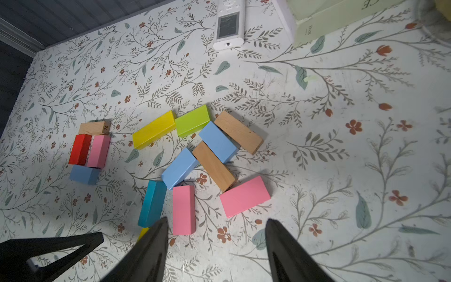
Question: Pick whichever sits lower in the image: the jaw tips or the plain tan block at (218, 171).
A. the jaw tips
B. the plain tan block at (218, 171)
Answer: A. the jaw tips

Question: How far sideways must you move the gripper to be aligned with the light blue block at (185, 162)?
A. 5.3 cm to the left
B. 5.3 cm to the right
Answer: A. 5.3 cm to the left

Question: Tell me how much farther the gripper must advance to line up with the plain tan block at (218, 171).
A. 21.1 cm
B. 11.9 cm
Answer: B. 11.9 cm

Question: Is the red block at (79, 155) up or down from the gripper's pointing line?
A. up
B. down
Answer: B. down

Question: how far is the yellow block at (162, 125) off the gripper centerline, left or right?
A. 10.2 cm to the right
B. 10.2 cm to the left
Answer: B. 10.2 cm to the left

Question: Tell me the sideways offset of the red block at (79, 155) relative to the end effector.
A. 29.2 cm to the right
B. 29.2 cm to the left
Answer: B. 29.2 cm to the left

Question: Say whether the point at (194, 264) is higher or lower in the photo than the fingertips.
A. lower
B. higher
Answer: A. lower

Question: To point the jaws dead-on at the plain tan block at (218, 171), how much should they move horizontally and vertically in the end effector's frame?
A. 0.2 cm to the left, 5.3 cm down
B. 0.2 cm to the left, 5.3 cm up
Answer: A. 0.2 cm to the left, 5.3 cm down

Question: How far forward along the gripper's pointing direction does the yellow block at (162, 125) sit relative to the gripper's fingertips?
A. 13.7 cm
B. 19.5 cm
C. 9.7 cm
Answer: B. 19.5 cm

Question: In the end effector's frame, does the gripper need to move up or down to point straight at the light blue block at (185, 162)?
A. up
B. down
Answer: B. down

